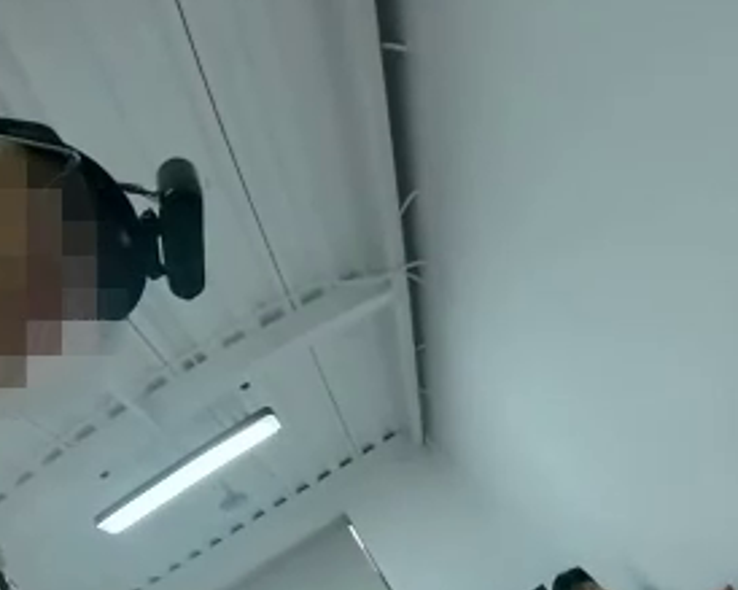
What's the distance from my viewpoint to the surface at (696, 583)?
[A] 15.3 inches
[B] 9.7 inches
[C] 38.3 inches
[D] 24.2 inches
[C] 38.3 inches
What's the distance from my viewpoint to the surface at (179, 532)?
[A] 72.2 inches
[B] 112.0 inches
[B] 112.0 inches
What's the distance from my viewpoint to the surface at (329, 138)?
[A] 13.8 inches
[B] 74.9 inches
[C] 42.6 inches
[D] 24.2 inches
[B] 74.9 inches
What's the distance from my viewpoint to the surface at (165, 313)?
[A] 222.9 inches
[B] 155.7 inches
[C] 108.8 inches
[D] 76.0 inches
[D] 76.0 inches
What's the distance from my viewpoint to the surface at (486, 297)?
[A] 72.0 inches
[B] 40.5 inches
[A] 72.0 inches
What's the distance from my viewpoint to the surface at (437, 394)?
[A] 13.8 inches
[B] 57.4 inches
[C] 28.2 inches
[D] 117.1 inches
[D] 117.1 inches
